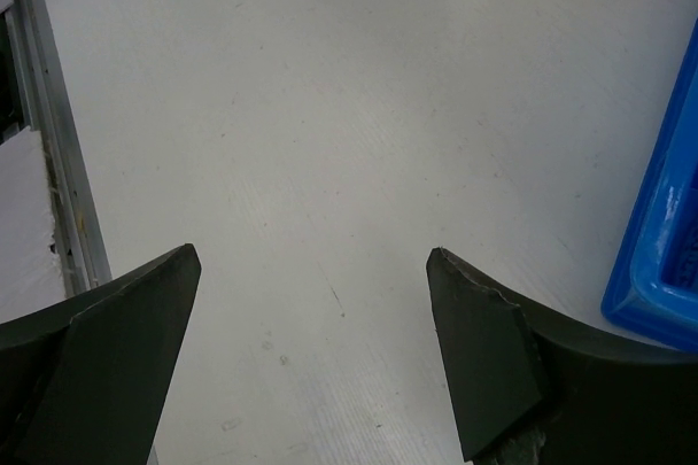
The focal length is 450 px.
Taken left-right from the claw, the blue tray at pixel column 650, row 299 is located 12 cm right.
